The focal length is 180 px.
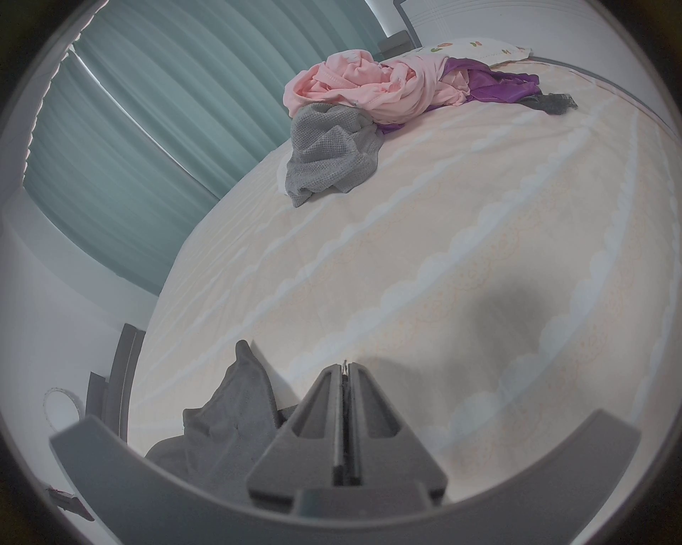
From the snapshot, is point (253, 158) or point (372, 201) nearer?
point (372, 201)

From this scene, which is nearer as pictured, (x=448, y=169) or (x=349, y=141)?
(x=448, y=169)

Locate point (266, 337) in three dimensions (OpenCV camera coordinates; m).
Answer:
(-0.068, 0.059, 0.154)

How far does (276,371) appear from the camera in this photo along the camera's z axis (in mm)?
130

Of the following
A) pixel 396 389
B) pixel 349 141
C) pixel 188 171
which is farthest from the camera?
pixel 188 171

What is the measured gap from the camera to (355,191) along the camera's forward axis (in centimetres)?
20.2

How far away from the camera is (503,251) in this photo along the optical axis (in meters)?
0.090

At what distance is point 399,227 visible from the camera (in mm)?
141

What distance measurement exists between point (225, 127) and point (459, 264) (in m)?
1.511

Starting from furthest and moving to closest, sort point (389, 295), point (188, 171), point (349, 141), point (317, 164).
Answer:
point (188, 171) → point (317, 164) → point (349, 141) → point (389, 295)

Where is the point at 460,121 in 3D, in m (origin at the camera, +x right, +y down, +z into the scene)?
(0.163, -0.206, 0.178)

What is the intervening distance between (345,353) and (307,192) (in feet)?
0.664

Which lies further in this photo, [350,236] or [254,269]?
[254,269]

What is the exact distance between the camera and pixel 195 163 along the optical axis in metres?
0.979

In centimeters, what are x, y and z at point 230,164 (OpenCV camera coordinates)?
(-79.1, -77.9, 107.4)

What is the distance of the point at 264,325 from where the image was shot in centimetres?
16.4

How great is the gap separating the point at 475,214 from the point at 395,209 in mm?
65

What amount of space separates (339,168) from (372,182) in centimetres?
4.2

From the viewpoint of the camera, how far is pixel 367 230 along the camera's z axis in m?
0.158

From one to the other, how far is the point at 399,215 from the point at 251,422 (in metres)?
0.201

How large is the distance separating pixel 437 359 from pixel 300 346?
95 millimetres

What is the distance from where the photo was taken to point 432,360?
0.086 metres

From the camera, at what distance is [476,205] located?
0.373ft
